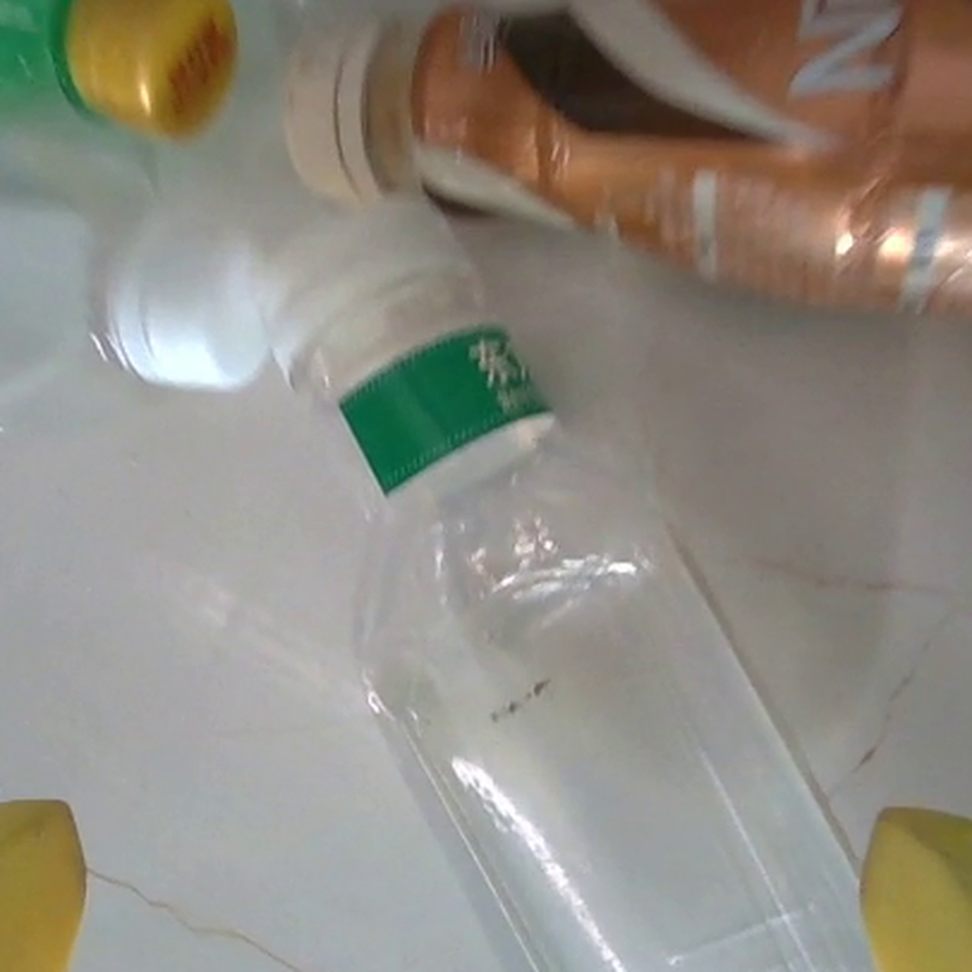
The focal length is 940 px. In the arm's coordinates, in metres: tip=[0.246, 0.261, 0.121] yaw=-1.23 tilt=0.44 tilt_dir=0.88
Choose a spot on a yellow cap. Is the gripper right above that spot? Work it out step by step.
Yellow cap: at (154, 25)
Spot straight below the gripper: (589, 636)
Gap right in the image ≈ -0.071 m
Gap up in the image ≈ 0.111 m
Image right, in the arm's axes = (cos(yaw), sin(yaw)) = (cos(-1.23), sin(-1.23)) = (0.334, -0.942)
Image up, in the arm's axes = (-sin(yaw), cos(yaw)) = (0.942, 0.334)
Move = gap right × image right + gap up × image up = -0.071 × (0.334, -0.942) + 0.111 × (0.942, 0.334) = (0.081, 0.104) m
Target = tip + move = (0.246, 0.261) + (0.081, 0.104) = (0.327, 0.365) m
Distance to move = √(0.081² + 0.104²) = 0.132 m
Lined up (within 0.02 m)? 0.132 ≥ 0.02, so no
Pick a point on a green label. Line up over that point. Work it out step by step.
Green label: at (468, 384)
Spot straight below the gripper: (589, 636)
Gap right in the image ≈ -0.016 m
Gap up in the image ≈ 0.050 m
Image right, in the arm's axes = (cos(yaw), sin(yaw)) = (cos(-1.23), sin(-1.23)) = (0.334, -0.942)
Image up, in the arm's axes = (-sin(yaw), cos(yaw)) = (0.942, 0.334)
Move = gap right × image right + gap up × image up = -0.016 × (0.334, -0.942) + 0.050 × (0.942, 0.334) = (0.042, 0.032) m
Target = tip + move = (0.246, 0.261) + (0.042, 0.032) = (0.288, 0.293) m
Distance to move = √(0.042² + 0.032²) = 0.053 m
Already lined up (within 0.02 m)? 0.053 ≥ 0.02, so no
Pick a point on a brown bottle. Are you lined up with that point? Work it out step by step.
Brown bottle: at (934, 125)
Spot straight below the gripper: (589, 636)
Gap right in the image ≈ 0.049 m
Gap up in the image ≈ 0.081 m
Image right, in the arm's axes = (cos(yaw), sin(yaw)) = (cos(-1.23), sin(-1.23)) = (0.334, -0.942)
Image up, in the arm's axes = (-sin(yaw), cos(yaw)) = (0.942, 0.334)
Move = gap right × image right + gap up × image up = 0.049 × (0.334, -0.942) + 0.081 × (0.942, 0.334) = (0.093, -0.019) m
Target = tip + move = (0.246, 0.261) + (0.093, -0.019) = (0.339, 0.242) m
Distance to move = √(0.093² + (-0.019)²) = 0.095 m
Lined up (within 0.02 m)? 0.095 ≥ 0.02, so no
